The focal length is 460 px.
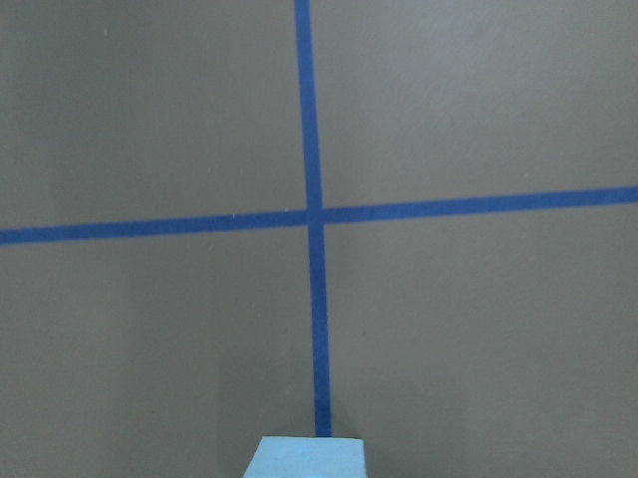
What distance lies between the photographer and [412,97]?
295mm

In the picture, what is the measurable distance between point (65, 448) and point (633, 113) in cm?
41.6

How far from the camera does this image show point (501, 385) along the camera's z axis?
0.28 meters

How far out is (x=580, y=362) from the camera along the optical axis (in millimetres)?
277

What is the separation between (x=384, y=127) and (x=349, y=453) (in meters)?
0.20

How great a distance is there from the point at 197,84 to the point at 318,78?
0.08 metres

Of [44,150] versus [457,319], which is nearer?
[457,319]

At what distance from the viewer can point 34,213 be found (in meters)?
0.30

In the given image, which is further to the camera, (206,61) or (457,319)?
(206,61)

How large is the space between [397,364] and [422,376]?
17 millimetres

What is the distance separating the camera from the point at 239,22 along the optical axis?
30.4 centimetres

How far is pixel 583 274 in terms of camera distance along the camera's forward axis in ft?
0.92

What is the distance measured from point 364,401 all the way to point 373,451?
0.099 ft

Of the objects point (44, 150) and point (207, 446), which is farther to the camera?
point (44, 150)

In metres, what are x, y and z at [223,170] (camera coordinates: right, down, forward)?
(-0.062, -0.043, 0.298)

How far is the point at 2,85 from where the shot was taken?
311 millimetres

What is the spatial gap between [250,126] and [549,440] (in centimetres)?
26.8

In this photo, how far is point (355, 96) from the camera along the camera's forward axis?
0.30 m

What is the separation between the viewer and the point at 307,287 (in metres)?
0.29

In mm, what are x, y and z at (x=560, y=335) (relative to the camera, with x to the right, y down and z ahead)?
(147, 59, 279)

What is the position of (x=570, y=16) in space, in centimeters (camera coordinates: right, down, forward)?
(16.1, -14.1, 29.2)
